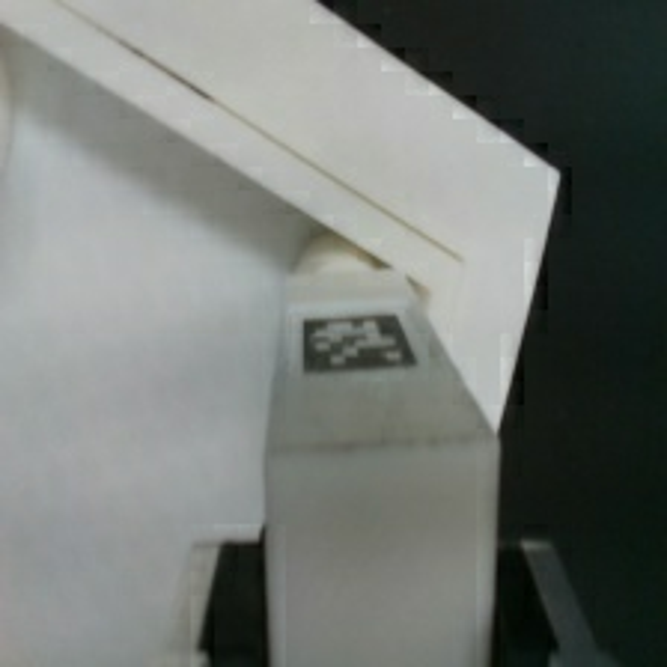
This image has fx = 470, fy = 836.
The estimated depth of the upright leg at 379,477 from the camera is 6.2 cm.
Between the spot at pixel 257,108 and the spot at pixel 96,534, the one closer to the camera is the spot at pixel 257,108.
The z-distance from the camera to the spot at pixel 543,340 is 16.1 cm.
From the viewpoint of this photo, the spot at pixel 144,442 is 15.2 cm away.
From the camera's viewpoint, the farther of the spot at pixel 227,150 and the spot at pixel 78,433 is the spot at pixel 78,433.
